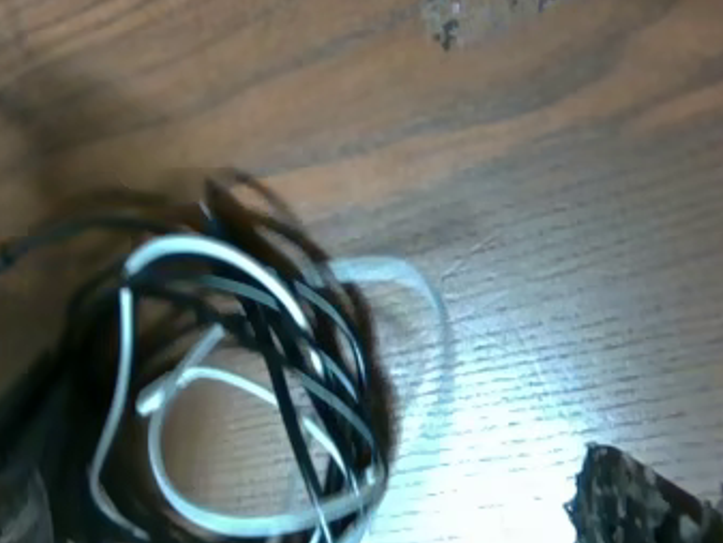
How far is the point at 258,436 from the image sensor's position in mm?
246

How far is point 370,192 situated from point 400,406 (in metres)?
0.071

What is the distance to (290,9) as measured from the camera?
7.87 inches

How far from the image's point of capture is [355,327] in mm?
224

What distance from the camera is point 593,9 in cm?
18.2

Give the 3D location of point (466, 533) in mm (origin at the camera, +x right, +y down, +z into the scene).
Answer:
(35, 88, 237)

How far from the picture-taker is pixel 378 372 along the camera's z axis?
227 millimetres

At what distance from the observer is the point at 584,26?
0.603 ft

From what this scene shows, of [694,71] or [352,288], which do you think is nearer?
[694,71]

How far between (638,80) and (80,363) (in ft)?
0.676

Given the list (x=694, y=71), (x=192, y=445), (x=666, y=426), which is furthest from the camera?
(x=192, y=445)

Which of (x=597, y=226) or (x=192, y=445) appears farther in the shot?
(x=192, y=445)

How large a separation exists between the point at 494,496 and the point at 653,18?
14.8 centimetres

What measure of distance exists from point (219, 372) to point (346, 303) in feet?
0.178

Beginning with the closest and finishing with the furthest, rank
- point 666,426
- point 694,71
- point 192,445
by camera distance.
1. point 694,71
2. point 666,426
3. point 192,445

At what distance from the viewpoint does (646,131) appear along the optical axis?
18.8 cm

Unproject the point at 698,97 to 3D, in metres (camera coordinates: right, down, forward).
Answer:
(0.084, -0.044, 0.183)

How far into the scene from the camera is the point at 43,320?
256 mm

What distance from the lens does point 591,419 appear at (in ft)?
0.704

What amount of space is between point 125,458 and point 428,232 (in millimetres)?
150

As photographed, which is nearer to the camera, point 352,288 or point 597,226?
point 597,226

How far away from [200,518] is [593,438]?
0.472 ft

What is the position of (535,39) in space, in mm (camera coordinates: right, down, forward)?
(45, -61, 187)
